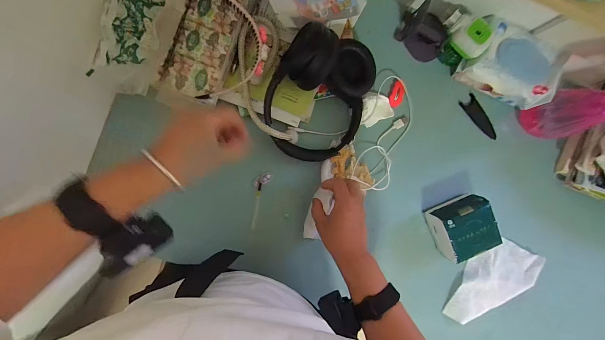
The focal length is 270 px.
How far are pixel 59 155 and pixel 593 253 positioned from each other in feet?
3.481

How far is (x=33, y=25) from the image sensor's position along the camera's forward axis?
0.904 ft

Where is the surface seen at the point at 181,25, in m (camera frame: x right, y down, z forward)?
(-0.177, -0.211, 0.394)

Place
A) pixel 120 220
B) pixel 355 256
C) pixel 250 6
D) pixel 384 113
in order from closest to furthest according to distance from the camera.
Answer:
pixel 120 220
pixel 355 256
pixel 250 6
pixel 384 113

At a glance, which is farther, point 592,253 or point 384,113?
point 592,253

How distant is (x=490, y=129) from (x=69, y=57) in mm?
661

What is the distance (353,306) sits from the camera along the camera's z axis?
0.361 m

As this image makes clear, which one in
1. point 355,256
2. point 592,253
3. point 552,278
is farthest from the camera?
point 552,278

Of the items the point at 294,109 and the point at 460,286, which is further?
the point at 460,286

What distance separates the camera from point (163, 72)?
0.396m

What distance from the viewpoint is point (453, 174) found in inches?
21.02

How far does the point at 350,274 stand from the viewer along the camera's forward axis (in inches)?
14.67

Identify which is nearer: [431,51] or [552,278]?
[431,51]

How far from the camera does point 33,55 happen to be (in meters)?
0.280

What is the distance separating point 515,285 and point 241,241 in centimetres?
53.4

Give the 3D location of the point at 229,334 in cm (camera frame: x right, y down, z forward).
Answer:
(-4.8, 11.0, 18.0)

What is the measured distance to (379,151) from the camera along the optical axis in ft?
1.632

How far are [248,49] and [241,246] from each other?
32.7 cm

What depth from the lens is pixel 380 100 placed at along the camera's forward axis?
19.47 inches

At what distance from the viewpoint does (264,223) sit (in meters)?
0.474

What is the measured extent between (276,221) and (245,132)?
0.197 metres

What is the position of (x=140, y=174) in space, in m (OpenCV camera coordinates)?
(-0.168, 0.004, 0.279)

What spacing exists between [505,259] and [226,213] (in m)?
0.541
